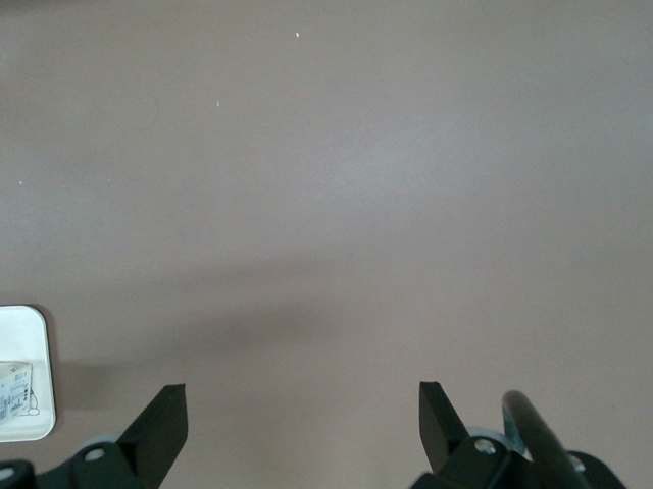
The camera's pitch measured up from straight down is 5 degrees.
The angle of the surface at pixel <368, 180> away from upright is 90 degrees.
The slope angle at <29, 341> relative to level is 1 degree.
